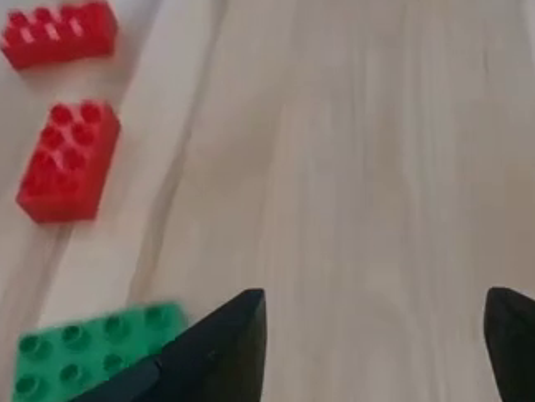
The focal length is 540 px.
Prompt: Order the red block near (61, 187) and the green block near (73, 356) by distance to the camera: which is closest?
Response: Should be the green block.

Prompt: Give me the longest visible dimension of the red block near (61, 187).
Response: I'd guess 6.4 centimetres.

